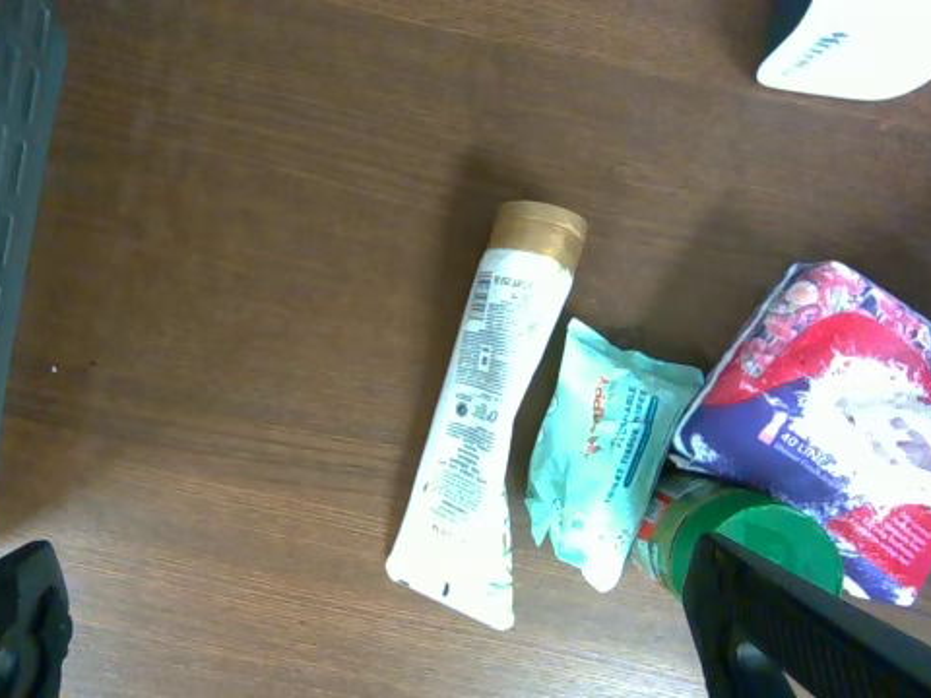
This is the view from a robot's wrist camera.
Tell me the horizontal and vertical moves to align the end effector with the white barcode scanner @ column 864, row 49. In inches, please. -> 10 inches right, 3 inches up.
Find the depth of the white barcode scanner @ column 864, row 49. In inches, please. -> About 13 inches.
